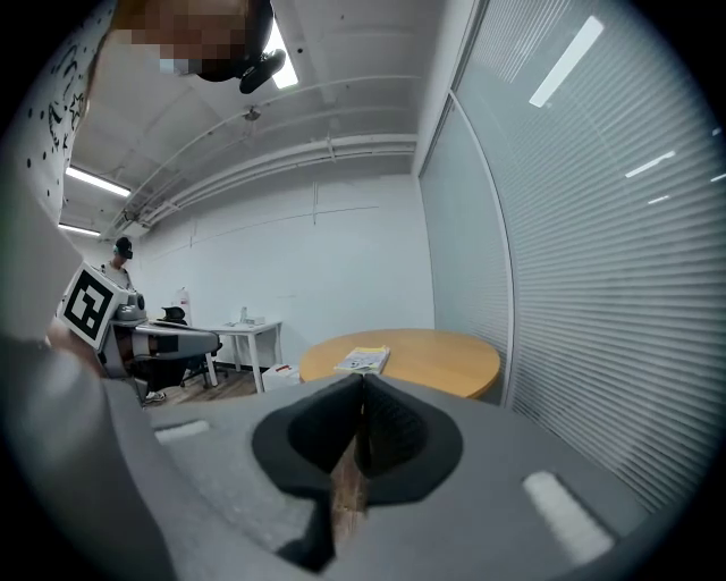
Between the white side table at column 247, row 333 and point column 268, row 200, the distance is 6.7 feet.
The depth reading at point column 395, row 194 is 7.3 feet.
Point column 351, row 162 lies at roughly 7.6 feet from the camera.
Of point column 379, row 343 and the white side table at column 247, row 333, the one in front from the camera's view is point column 379, row 343.
